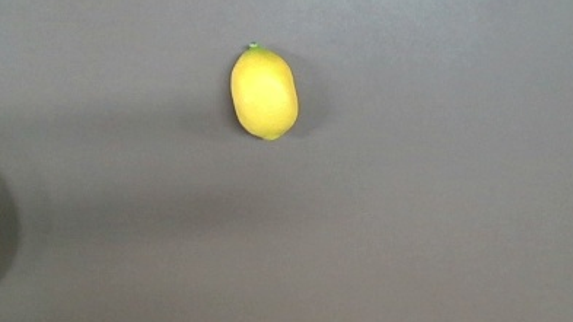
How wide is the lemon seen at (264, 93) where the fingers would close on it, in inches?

2 inches

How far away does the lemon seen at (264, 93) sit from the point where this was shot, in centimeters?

51 centimeters

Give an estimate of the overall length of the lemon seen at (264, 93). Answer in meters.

0.09 meters

